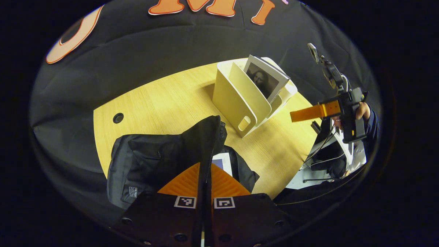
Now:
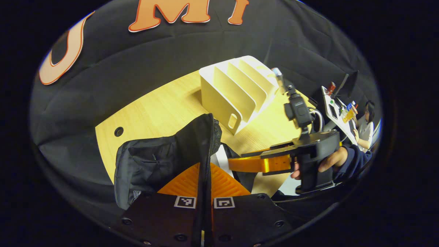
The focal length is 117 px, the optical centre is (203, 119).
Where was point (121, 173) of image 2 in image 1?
[116, 166]
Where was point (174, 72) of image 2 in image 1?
[186, 62]
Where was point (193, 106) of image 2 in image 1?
[202, 101]
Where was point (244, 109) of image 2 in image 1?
[257, 111]
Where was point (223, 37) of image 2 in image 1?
[244, 35]
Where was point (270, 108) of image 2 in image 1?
[280, 115]
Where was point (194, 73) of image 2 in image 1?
[206, 66]
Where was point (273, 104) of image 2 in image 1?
[283, 111]
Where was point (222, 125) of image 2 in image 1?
[230, 127]
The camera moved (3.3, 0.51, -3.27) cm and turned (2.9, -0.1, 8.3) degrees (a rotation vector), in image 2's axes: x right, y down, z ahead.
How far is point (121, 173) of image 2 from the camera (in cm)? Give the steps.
Same point in image 1: (116, 166)
Lens distortion: too large to triangulate
Estimated depth ~ 26.0 cm
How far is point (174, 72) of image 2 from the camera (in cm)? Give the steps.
Same point in image 1: (186, 62)
Lens distortion: too large to triangulate
Estimated depth ~ 57.7 cm
